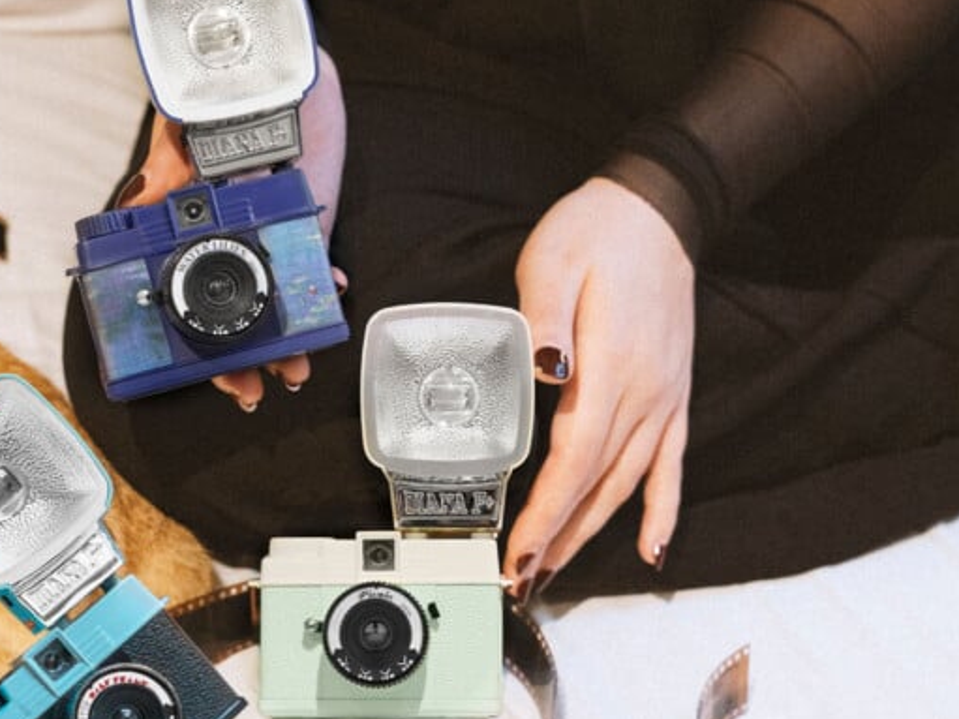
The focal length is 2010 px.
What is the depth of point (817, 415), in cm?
88.0
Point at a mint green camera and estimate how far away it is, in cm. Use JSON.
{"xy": [434, 545], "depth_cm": 80.9}
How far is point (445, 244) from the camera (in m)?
0.892
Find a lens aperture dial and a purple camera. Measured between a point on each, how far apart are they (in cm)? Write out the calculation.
Lens aperture dial: pixel (376, 635), depth ≈ 79.7 cm
Purple camera: pixel (244, 192), depth ≈ 81.8 cm
Offset in the image plane ≈ 18.5 cm
Depth offset = 81.8 − 79.7 = 2.1 cm
Distance = √(offset in the image plane² + depth offset²) = √(18.5² + 2.1²) = 18.6 cm
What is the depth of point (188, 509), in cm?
88.8
